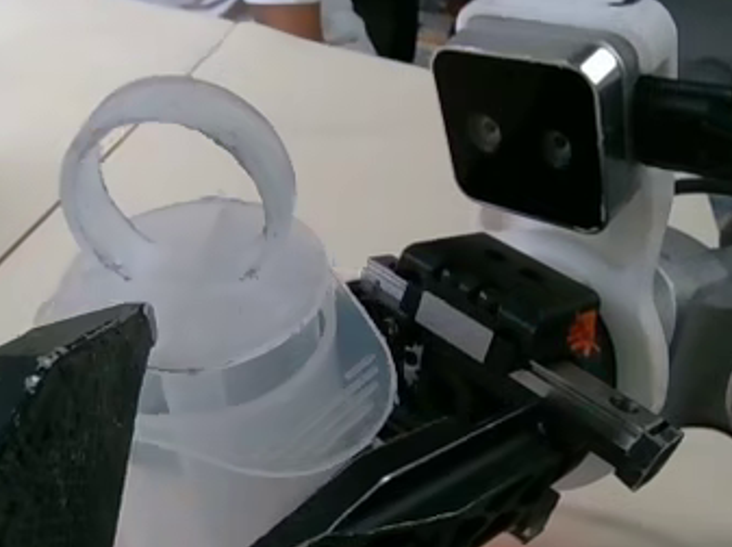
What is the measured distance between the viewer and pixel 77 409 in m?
0.079

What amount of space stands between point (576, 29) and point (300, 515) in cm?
10.7

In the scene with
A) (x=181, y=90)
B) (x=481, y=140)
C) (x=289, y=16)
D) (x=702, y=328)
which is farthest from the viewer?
(x=289, y=16)

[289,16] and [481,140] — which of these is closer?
[481,140]

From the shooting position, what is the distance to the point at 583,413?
6.19 inches

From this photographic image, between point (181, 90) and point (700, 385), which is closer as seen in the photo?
point (181, 90)

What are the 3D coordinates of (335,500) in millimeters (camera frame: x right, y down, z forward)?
(-4, 35, 130)

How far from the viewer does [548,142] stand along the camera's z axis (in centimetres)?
17.2

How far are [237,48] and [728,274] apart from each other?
0.481m

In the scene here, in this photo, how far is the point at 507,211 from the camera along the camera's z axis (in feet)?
0.630

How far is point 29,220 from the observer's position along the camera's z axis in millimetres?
414

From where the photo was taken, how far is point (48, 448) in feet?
0.236

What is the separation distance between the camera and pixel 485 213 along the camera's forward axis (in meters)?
0.208

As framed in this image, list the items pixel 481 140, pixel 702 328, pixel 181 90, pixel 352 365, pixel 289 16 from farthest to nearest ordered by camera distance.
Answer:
pixel 289 16, pixel 702 328, pixel 481 140, pixel 352 365, pixel 181 90

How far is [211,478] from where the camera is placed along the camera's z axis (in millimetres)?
135

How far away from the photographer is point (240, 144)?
13.0 centimetres

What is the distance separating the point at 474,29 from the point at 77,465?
0.430ft

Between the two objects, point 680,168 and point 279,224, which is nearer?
point 279,224

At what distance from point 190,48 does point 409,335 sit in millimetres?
494

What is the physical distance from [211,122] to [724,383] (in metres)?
0.188

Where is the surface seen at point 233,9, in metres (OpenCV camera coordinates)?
(-0.148, -0.297, 0.956)

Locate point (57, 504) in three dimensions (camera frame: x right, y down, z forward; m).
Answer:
(-0.027, 0.020, 0.073)

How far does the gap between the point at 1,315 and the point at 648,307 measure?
0.276 metres
